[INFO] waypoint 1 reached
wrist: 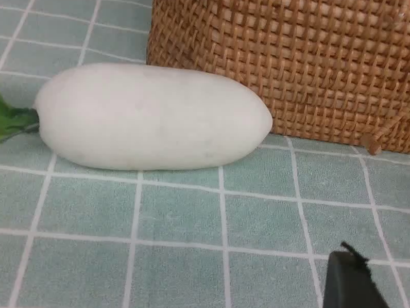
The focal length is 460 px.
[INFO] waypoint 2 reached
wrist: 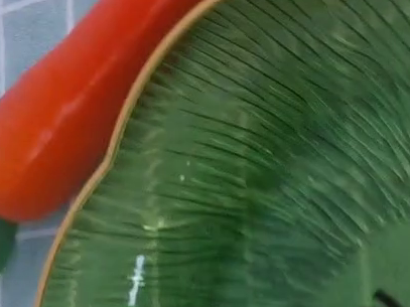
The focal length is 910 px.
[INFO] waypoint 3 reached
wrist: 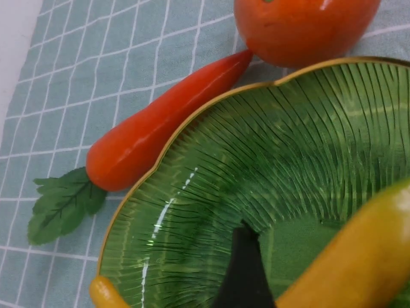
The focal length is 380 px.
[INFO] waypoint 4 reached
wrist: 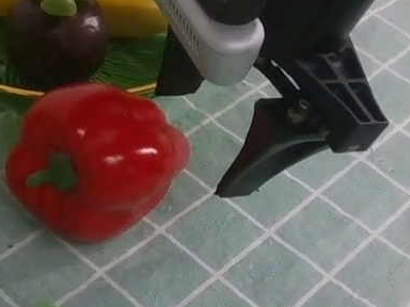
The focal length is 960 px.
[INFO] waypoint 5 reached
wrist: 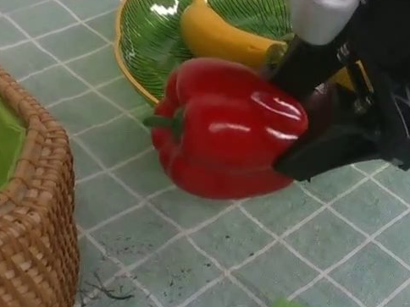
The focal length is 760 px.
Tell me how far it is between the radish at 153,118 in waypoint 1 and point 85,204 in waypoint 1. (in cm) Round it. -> 6
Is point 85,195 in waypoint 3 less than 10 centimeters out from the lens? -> no
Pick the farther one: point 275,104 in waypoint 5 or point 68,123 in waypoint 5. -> point 68,123 in waypoint 5
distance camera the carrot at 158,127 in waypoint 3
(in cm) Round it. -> 27
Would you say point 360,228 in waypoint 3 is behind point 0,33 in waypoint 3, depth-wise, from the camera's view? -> no
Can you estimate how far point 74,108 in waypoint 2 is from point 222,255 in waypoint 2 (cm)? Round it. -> 7
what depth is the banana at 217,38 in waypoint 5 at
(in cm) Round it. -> 61
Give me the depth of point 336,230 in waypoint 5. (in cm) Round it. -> 53
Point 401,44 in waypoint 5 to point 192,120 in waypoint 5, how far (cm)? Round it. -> 12
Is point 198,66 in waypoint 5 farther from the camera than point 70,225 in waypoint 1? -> yes
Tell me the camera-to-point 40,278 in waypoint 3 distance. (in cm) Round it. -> 35
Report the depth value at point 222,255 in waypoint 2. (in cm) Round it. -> 29
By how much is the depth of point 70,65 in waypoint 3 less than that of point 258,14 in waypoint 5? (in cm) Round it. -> 22
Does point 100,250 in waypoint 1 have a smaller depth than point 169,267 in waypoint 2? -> yes
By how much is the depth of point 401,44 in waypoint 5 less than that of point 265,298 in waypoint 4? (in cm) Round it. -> 14
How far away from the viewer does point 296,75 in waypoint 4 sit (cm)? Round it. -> 44
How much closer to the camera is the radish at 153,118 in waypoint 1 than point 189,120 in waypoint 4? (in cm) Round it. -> 36
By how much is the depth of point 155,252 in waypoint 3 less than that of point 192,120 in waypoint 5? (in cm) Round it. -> 19
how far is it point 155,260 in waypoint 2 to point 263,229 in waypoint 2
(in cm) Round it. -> 4
